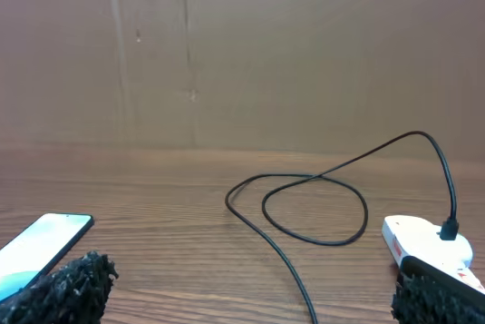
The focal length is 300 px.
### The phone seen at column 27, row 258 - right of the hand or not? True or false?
false

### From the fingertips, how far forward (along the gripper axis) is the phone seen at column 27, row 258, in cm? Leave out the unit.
18.5

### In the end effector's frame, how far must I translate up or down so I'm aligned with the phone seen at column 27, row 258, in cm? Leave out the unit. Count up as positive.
-16.8

